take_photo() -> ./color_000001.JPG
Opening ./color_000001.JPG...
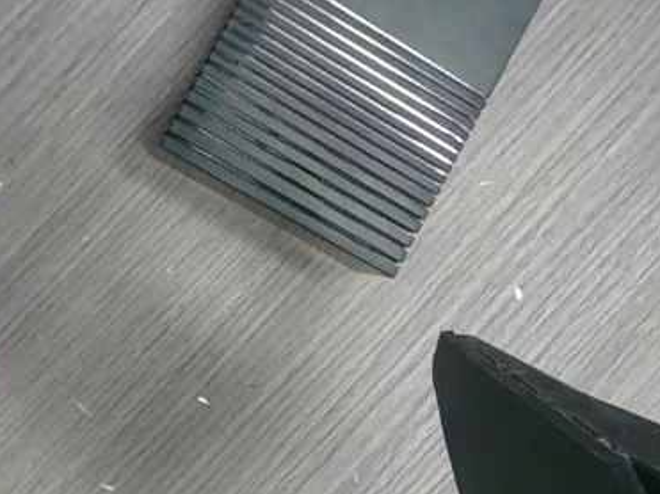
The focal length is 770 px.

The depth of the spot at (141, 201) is 0.198 m.
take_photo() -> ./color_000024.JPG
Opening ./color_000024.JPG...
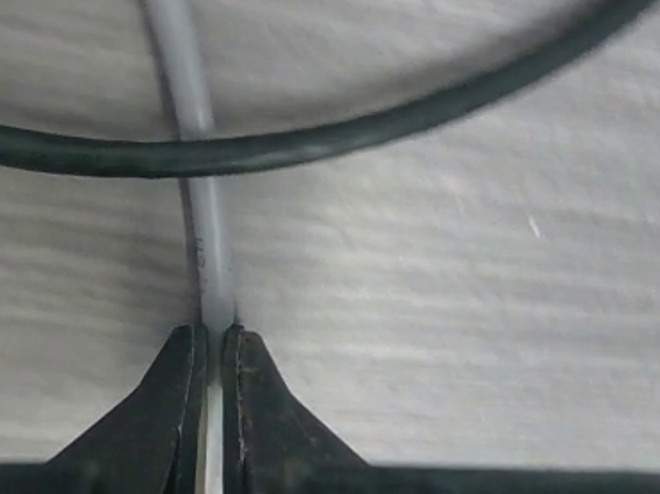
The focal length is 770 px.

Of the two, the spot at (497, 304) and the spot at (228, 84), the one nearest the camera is the spot at (228, 84).
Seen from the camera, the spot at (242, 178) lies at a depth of 0.139 m.
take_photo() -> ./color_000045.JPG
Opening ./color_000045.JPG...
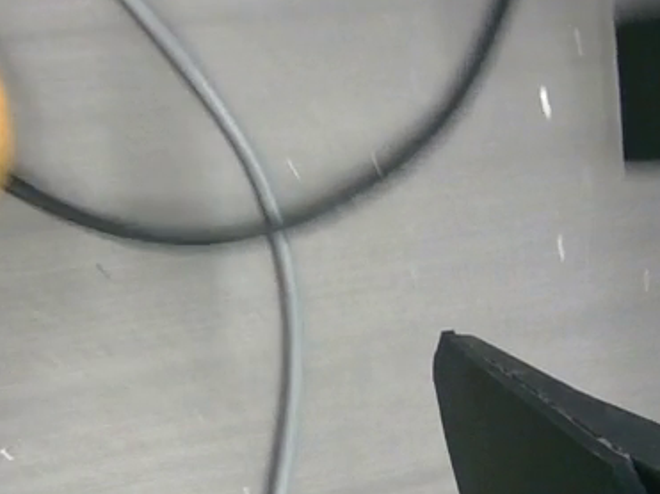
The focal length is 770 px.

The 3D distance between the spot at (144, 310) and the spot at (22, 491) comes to 0.082 m.
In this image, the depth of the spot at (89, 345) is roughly 0.277 m.
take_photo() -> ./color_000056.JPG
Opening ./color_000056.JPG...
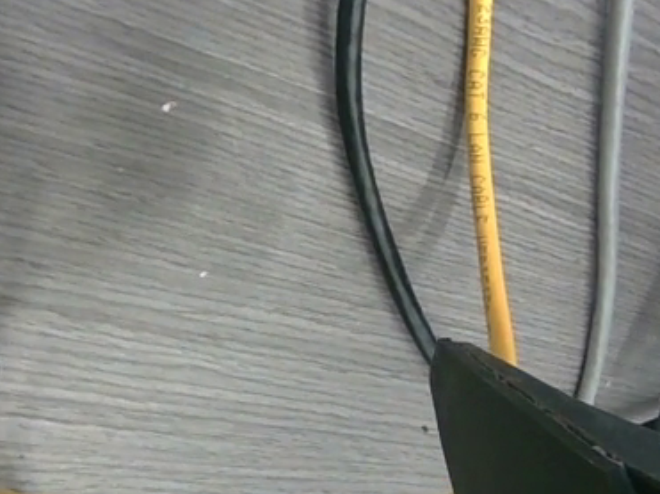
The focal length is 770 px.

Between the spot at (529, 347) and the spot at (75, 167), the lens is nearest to the spot at (75, 167).
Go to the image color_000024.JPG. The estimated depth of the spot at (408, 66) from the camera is 0.142 m.
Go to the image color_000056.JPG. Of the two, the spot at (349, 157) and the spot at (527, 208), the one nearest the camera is the spot at (349, 157).
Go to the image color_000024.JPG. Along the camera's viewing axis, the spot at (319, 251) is 0.150 m out.
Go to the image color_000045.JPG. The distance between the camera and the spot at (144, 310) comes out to 0.283 m.
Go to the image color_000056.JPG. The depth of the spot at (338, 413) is 0.241 m.
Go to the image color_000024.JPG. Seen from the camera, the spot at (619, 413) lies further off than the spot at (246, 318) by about 0.040 m.
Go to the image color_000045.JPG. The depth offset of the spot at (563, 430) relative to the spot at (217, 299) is -0.195 m.
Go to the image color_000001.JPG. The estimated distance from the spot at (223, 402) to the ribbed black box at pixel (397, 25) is 0.107 m.
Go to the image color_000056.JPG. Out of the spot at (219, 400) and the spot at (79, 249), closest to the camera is the spot at (79, 249).
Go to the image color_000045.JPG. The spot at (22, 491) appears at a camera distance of 0.273 m.
